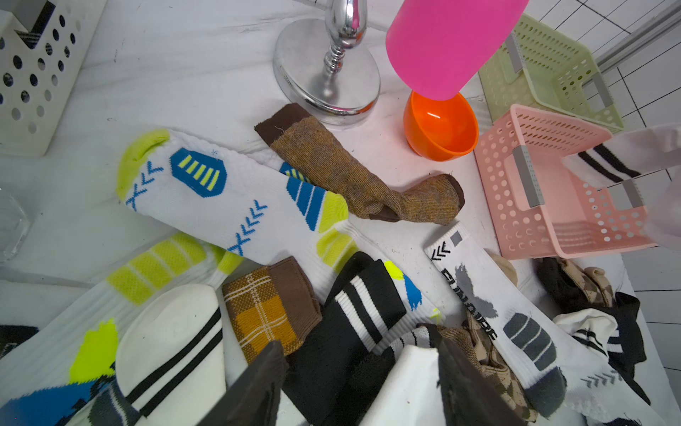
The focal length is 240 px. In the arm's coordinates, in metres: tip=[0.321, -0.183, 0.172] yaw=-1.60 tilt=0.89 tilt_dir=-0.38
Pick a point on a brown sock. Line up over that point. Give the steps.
Brown sock: pixel (292, 132)
Spot straight below the gripper: (295, 327)
Offset right in the image ≈ -0.018 m
Offset up in the image ≈ 0.173 m
Image right, in the arm's axes = (cos(yaw), sin(yaw)) = (cos(-1.60), sin(-1.60)) = (-0.029, -1.000)
Image up, in the arm's axes = (-sin(yaw), cos(yaw)) = (1.000, -0.029)
Move = offset right * image right + offset up * image up = -0.018 * (-0.029, -1.000) + 0.173 * (1.000, -0.029) = (0.174, 0.013) m
Target = tip + move = (0.321, -0.183) + (0.174, 0.013) = (0.495, -0.170) m
Distance to move = sqrt(0.174^2 + 0.013^2) = 0.174 m
Lined up already (within 0.02 m)? 0.174 >= 0.02, so no
